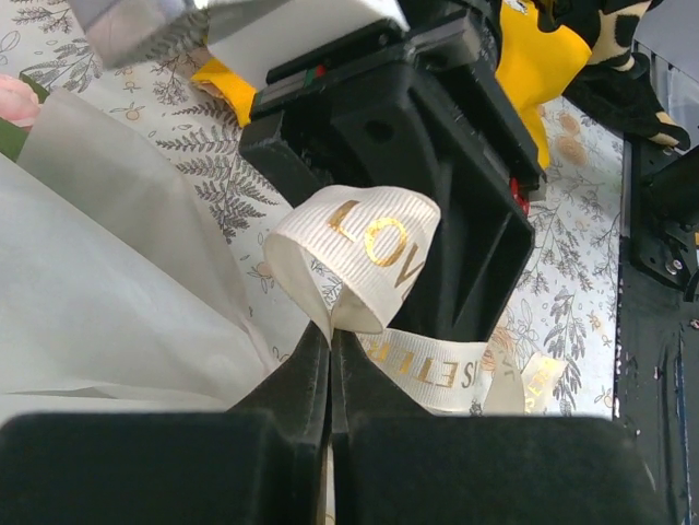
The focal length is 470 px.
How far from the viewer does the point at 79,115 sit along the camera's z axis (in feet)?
0.685

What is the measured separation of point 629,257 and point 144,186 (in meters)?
0.413

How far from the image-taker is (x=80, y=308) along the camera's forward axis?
0.175m

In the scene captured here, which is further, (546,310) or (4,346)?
(546,310)

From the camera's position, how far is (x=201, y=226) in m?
0.225

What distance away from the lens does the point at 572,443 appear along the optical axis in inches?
1.29

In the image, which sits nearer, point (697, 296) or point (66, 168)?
point (66, 168)

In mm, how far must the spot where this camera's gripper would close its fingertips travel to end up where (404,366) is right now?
29

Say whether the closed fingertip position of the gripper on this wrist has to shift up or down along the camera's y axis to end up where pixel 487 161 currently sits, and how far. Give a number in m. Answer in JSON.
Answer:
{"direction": "up", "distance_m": 0.052}

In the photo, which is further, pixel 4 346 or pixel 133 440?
pixel 4 346

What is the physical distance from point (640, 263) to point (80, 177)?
44.1 cm

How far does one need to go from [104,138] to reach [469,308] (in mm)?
178

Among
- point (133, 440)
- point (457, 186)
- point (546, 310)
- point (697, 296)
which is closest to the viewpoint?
point (133, 440)

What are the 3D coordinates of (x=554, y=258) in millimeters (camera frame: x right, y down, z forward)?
(172, -3, 397)

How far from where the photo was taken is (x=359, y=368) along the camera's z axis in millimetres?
101

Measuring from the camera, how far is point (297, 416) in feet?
0.245

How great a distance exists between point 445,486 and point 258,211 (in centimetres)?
29.5

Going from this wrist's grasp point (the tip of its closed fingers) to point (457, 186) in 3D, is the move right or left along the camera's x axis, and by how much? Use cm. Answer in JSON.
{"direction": "right", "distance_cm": 4.0}

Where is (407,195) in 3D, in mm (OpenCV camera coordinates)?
(14, -16, 113)

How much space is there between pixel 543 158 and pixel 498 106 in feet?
0.962

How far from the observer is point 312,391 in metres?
0.088

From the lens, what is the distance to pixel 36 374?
161mm

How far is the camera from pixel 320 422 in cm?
7.3

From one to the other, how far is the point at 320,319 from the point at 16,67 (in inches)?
12.06

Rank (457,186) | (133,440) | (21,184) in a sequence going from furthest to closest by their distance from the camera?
(21,184), (457,186), (133,440)

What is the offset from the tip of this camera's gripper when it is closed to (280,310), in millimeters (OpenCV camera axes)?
(-38, 9, 138)

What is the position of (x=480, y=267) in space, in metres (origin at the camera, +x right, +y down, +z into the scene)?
(0.045, 0.002, 0.163)
